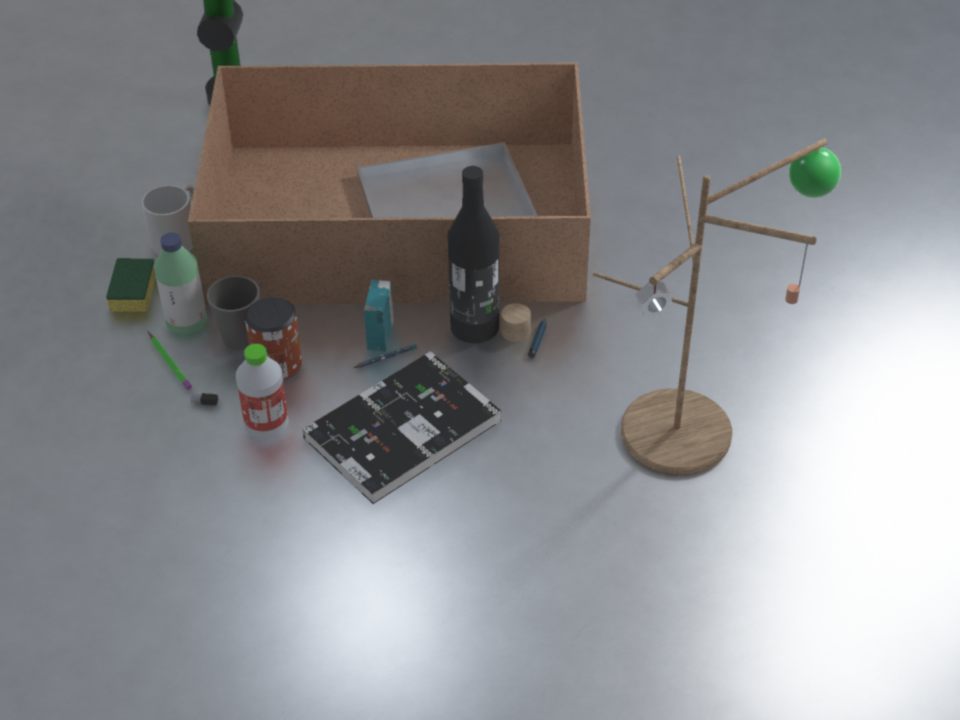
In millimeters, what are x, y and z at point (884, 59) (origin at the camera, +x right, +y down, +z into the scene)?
(750, -557, 2905)

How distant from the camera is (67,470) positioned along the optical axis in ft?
7.272

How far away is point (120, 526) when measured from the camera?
2.145 m

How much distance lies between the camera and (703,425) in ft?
7.373

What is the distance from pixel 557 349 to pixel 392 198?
442mm

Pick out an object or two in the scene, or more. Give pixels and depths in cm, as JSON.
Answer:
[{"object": "cup", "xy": [232, 308], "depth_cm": 239.6}, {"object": "box", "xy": [378, 315], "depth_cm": 232.4}]

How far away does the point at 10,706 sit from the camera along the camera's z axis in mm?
1946

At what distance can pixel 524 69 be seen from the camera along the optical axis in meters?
2.616

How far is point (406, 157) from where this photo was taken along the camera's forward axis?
8.880ft

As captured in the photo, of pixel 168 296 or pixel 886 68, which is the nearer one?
pixel 168 296

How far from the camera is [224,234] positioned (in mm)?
2351

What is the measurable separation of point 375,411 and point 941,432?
0.815 m

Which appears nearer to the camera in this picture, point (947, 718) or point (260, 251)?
point (947, 718)

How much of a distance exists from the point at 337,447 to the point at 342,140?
28.19 inches

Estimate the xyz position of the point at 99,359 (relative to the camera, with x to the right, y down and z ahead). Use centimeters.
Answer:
(-57.6, -0.1, 237.2)

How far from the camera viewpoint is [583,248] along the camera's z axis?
237.4 cm

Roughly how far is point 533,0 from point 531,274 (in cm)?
85.9
